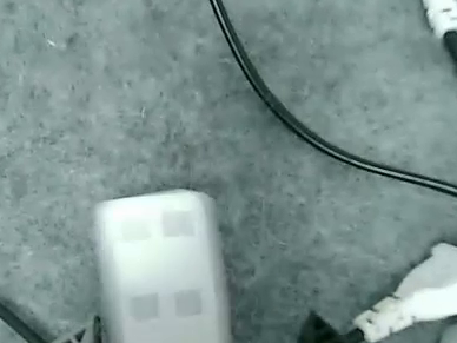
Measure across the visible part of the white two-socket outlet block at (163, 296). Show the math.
Real span ≈ 3.3 cm
Endpoints: (104, 304), (225, 288)
Span in pixels = √((225 − 104)² + (304 − 288)²) = 122 px
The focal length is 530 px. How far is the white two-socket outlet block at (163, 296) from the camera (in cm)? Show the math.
Distance = focal length × real span ÷ span in pixels = 530 × 3.3 ÷ 122 = 14.3 cm
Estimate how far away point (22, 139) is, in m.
0.17
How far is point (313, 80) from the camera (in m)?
0.18
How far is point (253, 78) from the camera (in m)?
0.18
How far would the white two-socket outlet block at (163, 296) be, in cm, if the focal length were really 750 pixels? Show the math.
Distance = focal length × real span ÷ span in pixels = 750 × 3.3 ÷ 122 = 20.3 cm
